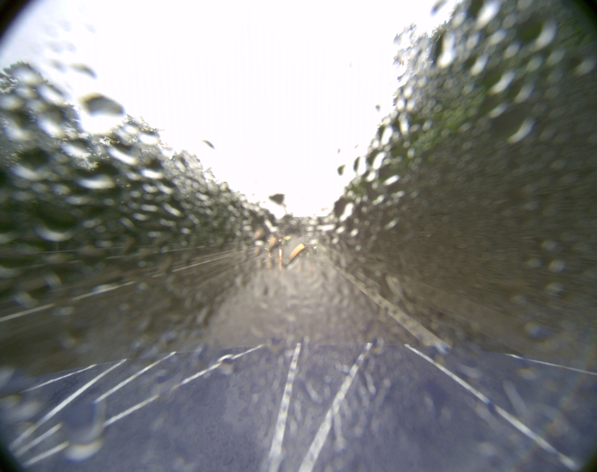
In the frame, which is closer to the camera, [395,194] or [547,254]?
[547,254]

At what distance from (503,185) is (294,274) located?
7.07m

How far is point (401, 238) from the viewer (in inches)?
298

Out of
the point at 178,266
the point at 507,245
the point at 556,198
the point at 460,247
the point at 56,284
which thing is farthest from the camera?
the point at 178,266

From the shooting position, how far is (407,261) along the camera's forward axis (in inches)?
261

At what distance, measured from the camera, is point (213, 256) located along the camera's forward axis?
17.4m

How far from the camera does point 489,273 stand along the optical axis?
12.3 feet

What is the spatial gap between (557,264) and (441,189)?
134 inches

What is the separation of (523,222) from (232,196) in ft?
194

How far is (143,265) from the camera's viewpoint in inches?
412

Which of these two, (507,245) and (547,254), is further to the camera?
(507,245)

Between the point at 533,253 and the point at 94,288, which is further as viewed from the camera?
the point at 94,288

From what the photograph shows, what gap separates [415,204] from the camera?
23.3 ft

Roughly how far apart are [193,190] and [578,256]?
44410mm

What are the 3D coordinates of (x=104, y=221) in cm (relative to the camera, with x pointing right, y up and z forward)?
(-2231, 190, 2393)

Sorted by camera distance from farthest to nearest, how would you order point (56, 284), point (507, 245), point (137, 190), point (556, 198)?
1. point (137, 190)
2. point (56, 284)
3. point (507, 245)
4. point (556, 198)

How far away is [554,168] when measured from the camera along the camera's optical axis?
3.17 meters

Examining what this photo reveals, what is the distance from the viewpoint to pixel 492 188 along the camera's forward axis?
4.20 m

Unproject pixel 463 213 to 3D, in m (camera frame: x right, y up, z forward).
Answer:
(3.77, 0.56, 4.81)

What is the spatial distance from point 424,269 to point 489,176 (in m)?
2.52

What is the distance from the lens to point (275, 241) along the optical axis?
30449mm

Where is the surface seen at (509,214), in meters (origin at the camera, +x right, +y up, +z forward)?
(3.71, 0.42, 3.70)

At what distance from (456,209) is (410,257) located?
6.50 ft
